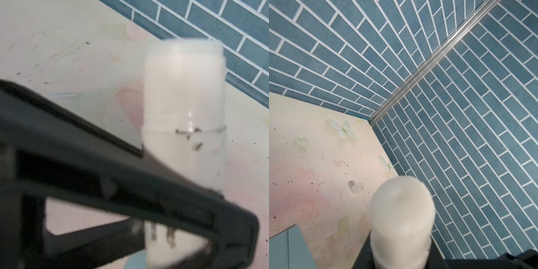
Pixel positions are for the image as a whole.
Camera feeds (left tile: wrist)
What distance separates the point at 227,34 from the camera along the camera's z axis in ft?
1.542

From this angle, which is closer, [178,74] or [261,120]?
[178,74]

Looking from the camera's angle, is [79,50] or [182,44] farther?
[79,50]

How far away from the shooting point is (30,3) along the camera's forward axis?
532mm

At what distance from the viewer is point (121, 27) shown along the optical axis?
1.773ft

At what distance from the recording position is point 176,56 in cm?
6.3

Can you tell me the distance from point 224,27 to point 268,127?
0.687ft

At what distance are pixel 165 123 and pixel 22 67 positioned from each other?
1.403 ft

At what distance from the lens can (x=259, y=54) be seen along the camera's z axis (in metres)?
0.454

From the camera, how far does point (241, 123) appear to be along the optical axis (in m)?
0.442

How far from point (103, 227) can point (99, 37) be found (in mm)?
469

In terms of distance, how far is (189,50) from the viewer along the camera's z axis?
6.2 centimetres

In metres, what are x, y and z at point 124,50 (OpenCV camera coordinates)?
(-0.015, -0.153, 0.501)

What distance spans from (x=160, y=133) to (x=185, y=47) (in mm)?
22

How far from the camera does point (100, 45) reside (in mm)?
497

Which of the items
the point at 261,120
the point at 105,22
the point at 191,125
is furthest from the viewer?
the point at 105,22

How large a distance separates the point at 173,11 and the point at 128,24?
0.331 ft

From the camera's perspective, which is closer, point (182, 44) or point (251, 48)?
point (182, 44)

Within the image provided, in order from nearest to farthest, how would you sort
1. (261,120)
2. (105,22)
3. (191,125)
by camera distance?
(191,125) → (261,120) → (105,22)

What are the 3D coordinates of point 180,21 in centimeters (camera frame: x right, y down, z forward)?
(10.3, -22.7, 52.2)

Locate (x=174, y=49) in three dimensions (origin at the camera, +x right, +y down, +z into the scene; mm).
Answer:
(11, -20, 63)

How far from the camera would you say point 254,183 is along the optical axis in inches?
14.67

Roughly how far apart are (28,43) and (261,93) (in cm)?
46.4
